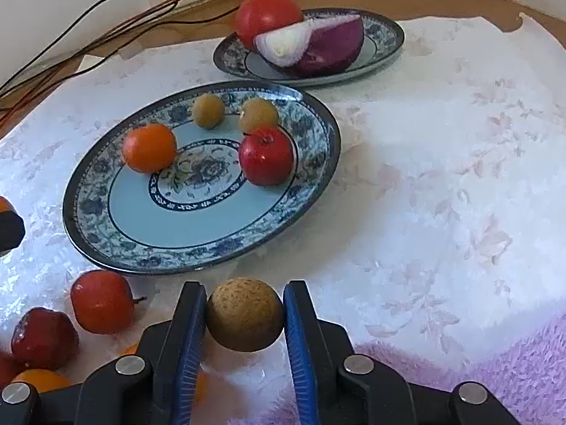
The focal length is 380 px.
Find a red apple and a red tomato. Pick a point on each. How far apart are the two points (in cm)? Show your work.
Red apple: pixel (264, 151), depth ≈ 19.7 cm
Red tomato: pixel (268, 11), depth ≈ 31.7 cm
Gap across the image ≈ 14.6 cm
Depth gap = 31.7 − 19.7 = 12.0 cm
Straight-line distance = √(gap across the image² + depth gap²) = √(14.6² + 12.0²) = 18.9 cm
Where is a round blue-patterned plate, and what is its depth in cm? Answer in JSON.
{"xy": [192, 216], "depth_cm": 21.0}
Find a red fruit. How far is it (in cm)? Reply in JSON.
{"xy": [44, 339], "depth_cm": 14.4}
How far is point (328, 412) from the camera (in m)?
0.064
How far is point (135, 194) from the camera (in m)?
0.235
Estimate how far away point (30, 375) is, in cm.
12.8
